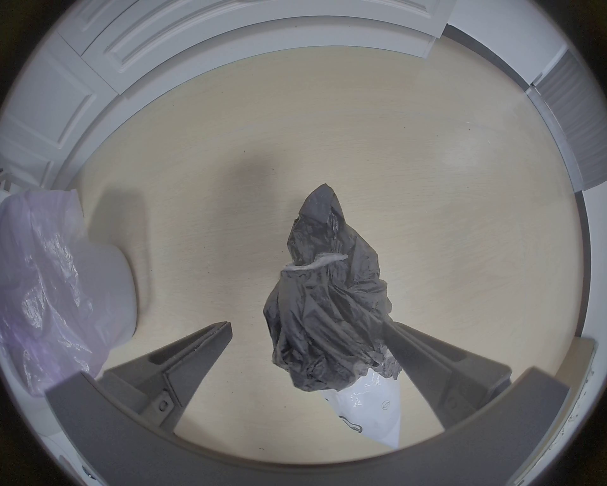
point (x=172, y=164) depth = 0.205 meters
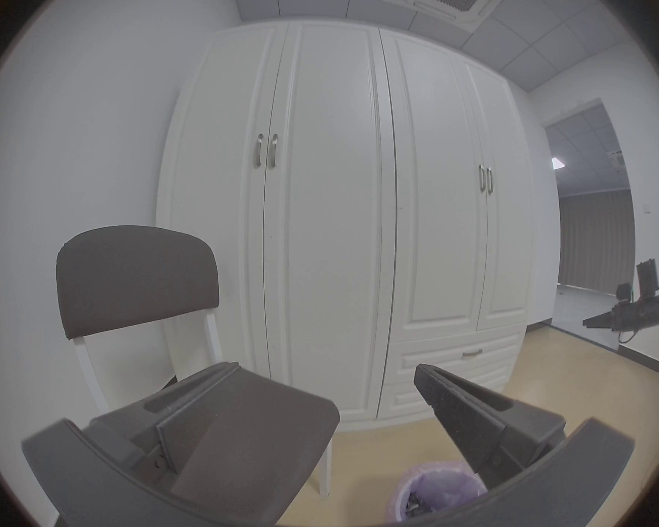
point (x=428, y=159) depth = 0.567 meters
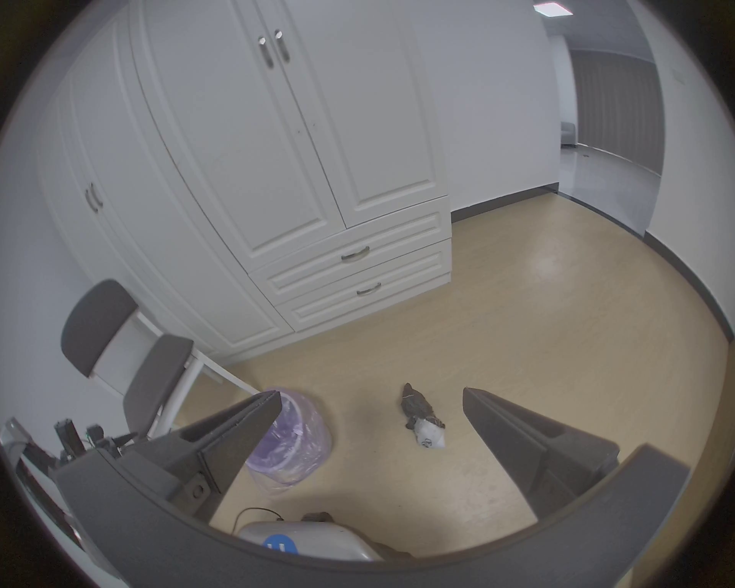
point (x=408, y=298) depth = 0.956 meters
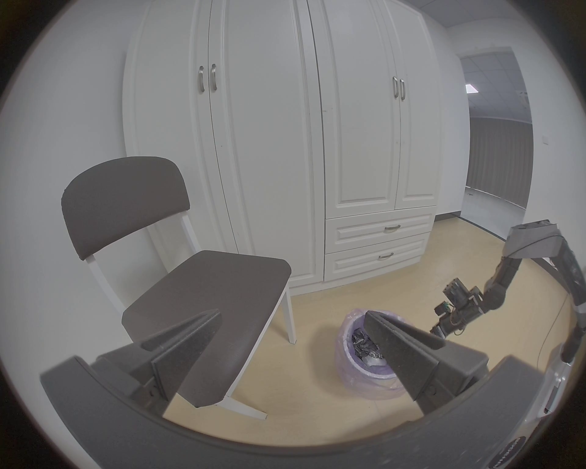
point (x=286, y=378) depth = 0.475 meters
